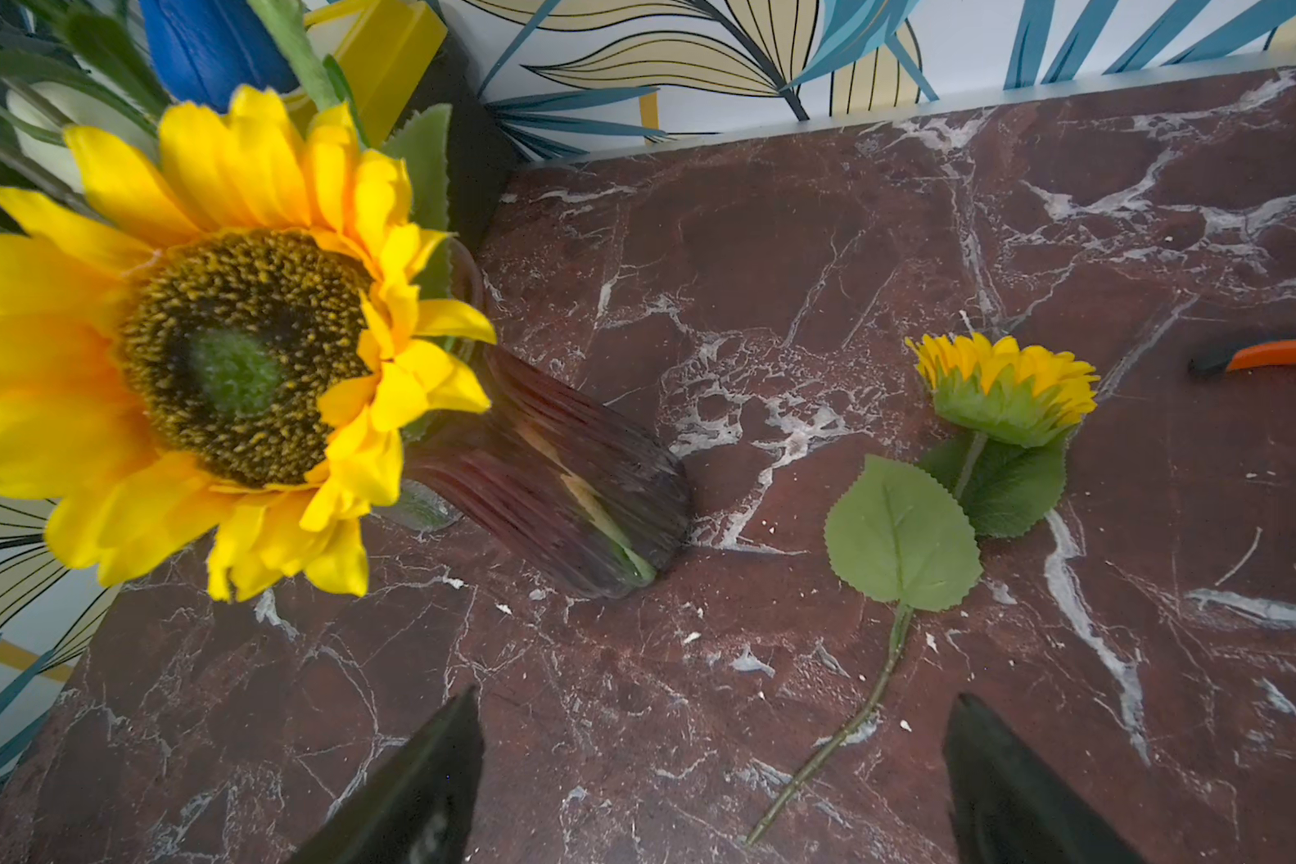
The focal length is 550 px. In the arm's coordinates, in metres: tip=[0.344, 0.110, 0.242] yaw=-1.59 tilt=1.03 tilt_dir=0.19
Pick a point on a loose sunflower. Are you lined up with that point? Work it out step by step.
Loose sunflower: pixel (1002, 387)
Where the gripper would land if it went straight down: (855, 747)
Error right in the image ≈ 0.097 m
Error up in the image ≈ 0.146 m
Image right, in the arm's axes = (cos(yaw), sin(yaw)) = (cos(-1.59), sin(-1.59)) = (-0.019, -1.000)
Image up, in the arm's axes = (-sin(yaw), cos(yaw)) = (1.000, -0.019)
Move = error right × image right + error up × image up = 0.097 × (-0.019, -1.000) + 0.146 × (1.000, -0.019) = (0.144, -0.100) m
Target = tip + move = (0.344, 0.110) + (0.144, -0.100) = (0.488, 0.010) m
Distance to move = √(0.144² + (-0.100)²) = 0.175 m
Lined up (within 0.02 m)? 0.175 ≥ 0.02, so no
